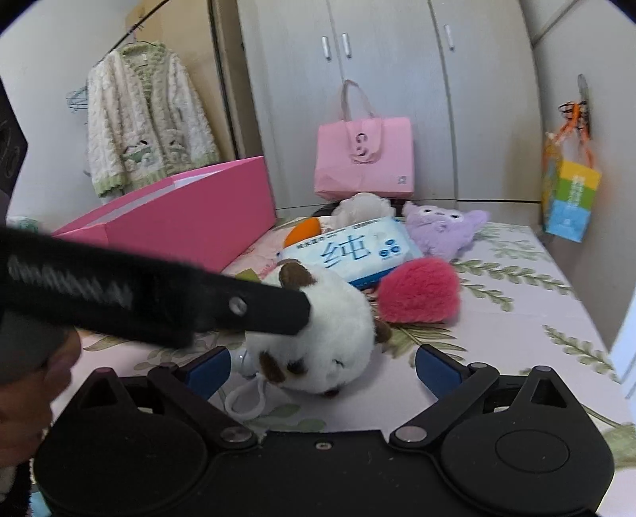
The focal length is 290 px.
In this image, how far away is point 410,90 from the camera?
2.624 feet

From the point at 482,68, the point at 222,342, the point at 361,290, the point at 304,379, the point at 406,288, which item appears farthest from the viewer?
the point at 482,68

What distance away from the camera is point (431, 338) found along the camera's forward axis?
0.190 meters

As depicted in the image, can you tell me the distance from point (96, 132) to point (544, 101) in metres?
1.555

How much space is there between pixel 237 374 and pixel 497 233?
1.094 feet

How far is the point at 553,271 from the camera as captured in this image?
0.767 feet

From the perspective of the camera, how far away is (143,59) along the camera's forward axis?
77.3 cm

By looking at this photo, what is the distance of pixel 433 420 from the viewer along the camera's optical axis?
0.061 m

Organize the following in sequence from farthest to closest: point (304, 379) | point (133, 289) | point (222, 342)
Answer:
point (222, 342) > point (304, 379) > point (133, 289)

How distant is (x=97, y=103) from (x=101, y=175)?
28.4 centimetres

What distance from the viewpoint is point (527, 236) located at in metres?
0.309

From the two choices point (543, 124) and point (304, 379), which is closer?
point (304, 379)

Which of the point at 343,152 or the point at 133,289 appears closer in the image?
the point at 133,289

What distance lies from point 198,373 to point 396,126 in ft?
3.012

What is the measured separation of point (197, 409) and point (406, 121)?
0.943 meters

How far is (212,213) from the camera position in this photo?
0.311 m

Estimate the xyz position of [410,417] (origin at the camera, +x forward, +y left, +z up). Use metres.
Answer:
(0.139, -0.046, -0.070)

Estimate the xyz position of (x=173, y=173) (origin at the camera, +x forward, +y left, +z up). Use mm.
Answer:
(1004, 579, 423)

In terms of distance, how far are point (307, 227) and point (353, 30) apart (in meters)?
0.914

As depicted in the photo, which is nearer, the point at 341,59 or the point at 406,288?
the point at 406,288

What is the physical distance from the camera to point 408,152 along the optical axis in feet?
2.636

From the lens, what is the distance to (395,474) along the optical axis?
4.6cm

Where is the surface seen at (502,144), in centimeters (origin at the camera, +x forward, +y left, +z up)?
(79.2, -61.0, 46.8)
